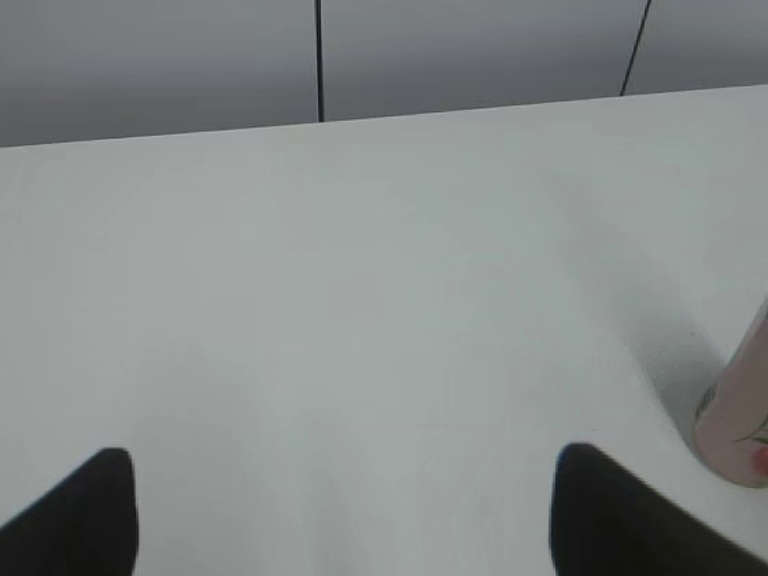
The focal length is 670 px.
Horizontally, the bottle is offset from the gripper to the right.
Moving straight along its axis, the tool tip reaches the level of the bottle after 243 millimeters.
